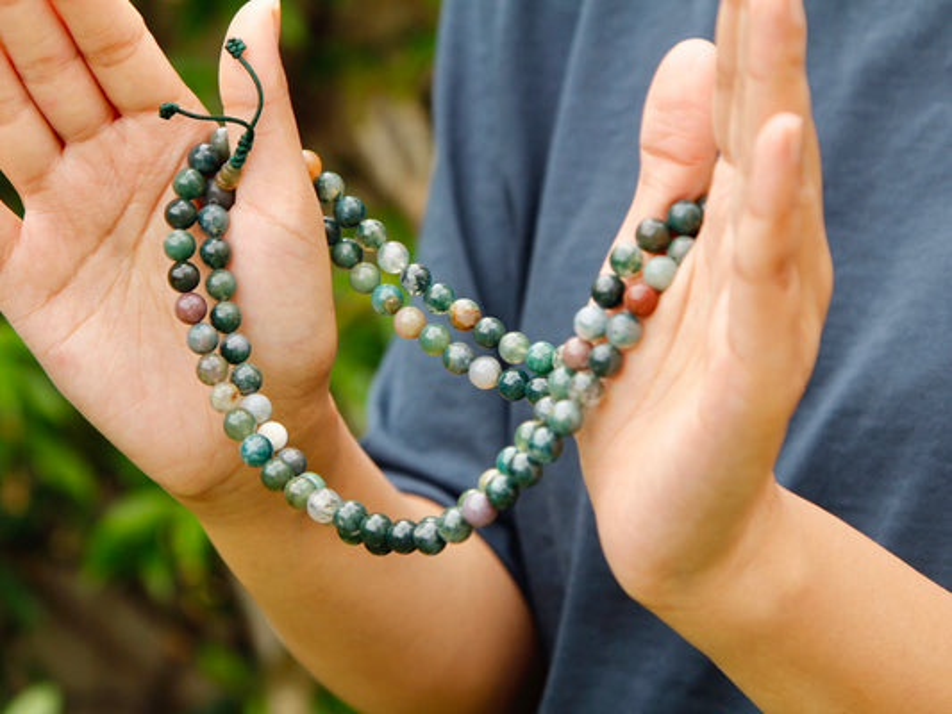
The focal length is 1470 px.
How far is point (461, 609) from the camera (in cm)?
45.7
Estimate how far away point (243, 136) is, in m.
0.369
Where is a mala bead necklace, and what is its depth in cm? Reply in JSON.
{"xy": [390, 297], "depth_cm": 40.0}
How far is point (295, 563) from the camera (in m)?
0.416
